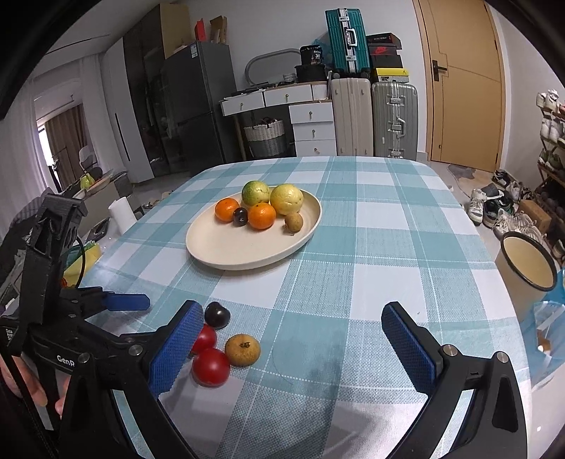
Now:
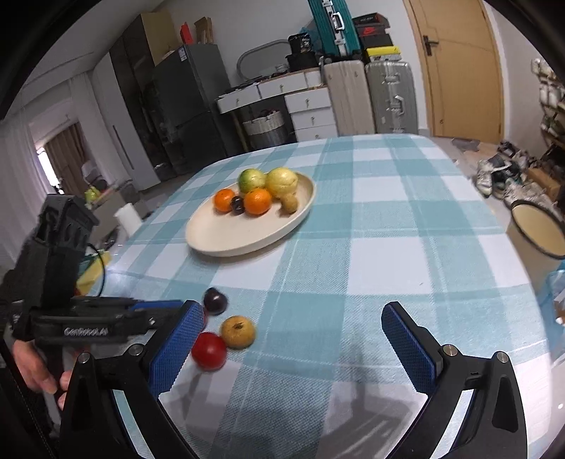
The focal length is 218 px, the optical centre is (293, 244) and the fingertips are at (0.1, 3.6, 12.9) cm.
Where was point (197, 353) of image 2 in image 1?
[199, 368]
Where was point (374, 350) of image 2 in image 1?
[374, 373]
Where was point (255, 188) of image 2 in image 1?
[260, 202]
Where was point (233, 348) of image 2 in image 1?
[237, 365]
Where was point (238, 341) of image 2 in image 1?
[244, 359]
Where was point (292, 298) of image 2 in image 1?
[296, 319]
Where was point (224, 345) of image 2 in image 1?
[227, 361]
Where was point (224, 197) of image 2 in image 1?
[227, 207]
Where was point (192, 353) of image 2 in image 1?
[194, 367]
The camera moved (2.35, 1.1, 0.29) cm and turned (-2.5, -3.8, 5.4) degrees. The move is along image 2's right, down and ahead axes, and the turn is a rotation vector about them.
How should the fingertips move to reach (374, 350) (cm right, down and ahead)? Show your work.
Same point in image 1: (374, 373)
Lens distortion: too large to triangulate
Depth ≈ 14.0 cm
Right of the camera ≈ 6.1 cm
Down from the camera ≈ 7.9 cm
Offset = (right, down, depth) - fingertips = (6.1, 7.9, 14.0) - (0.1, 3.6, 12.9) = (6.0, 4.3, 1.1) cm
Is that point where the fingertips would close? no
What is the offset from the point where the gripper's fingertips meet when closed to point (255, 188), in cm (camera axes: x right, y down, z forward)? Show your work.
Same point in image 1: (260, 202)
Lens distortion: too large to triangulate
Depth ≈ 33.8 cm
Right of the camera ≈ -6.1 cm
Down from the camera ≈ -9.0 cm
Offset = (right, down, depth) - fingertips = (-6.1, -9.0, 33.8) - (0.1, 3.6, 12.9) = (-6.2, -12.6, 20.9) cm
Is that point where the fingertips would close? no
